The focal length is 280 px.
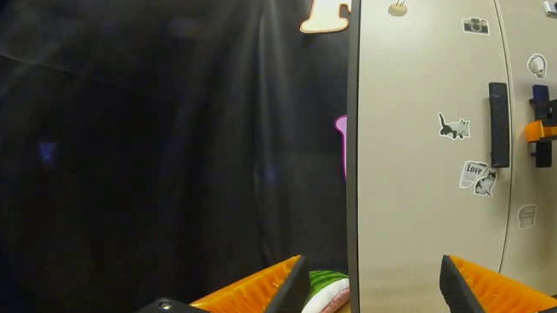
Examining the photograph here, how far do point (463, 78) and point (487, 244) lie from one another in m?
0.310

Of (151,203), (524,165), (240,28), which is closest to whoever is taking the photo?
(524,165)

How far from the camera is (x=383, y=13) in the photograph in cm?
36.4

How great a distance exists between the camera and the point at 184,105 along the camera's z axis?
0.628m

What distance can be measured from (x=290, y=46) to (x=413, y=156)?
0.675m

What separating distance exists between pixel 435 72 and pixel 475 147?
0.145 meters

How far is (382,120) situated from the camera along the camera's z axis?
372 millimetres

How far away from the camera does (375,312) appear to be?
1.308ft

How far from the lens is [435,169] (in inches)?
13.62

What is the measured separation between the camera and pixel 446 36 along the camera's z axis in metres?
0.326

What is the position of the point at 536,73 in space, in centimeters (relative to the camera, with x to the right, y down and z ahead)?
(39.2, -15.1, 26.3)

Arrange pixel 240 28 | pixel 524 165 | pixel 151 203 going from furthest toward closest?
pixel 240 28, pixel 151 203, pixel 524 165

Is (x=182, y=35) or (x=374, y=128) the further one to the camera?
(x=182, y=35)

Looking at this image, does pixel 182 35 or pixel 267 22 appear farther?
pixel 267 22

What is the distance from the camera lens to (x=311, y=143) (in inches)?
33.32

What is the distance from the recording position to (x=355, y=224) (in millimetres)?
398

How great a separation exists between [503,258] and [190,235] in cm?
66.3

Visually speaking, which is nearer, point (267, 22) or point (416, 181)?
point (416, 181)

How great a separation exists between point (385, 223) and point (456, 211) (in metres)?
0.112

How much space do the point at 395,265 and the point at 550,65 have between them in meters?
0.470

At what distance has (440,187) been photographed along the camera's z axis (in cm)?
34.4

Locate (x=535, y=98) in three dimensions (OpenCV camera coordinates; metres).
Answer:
(0.371, -0.098, 0.259)

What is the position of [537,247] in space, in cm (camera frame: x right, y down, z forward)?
(40.0, 19.2, 27.2)
